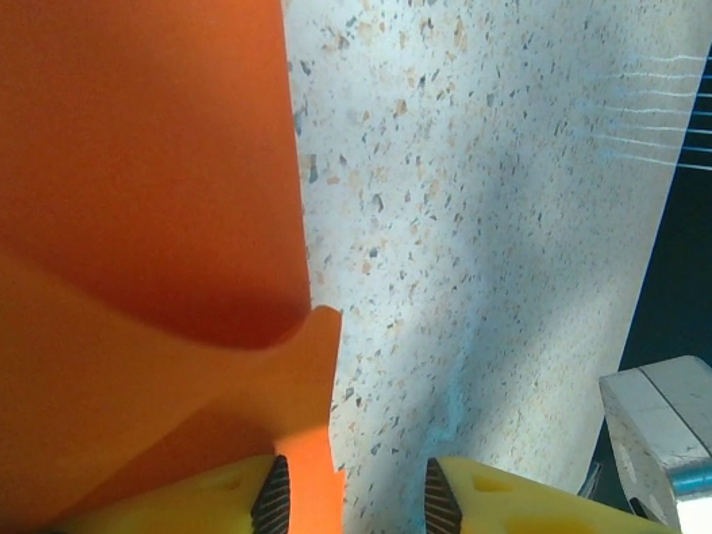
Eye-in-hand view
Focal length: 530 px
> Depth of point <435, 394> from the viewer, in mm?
approximately 157 mm
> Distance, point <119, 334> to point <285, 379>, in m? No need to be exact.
approximately 0.03 m
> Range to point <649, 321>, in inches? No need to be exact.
approximately 23 in
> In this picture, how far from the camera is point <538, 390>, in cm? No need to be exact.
approximately 27 cm
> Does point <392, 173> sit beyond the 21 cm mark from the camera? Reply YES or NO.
NO
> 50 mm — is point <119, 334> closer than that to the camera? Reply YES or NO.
NO
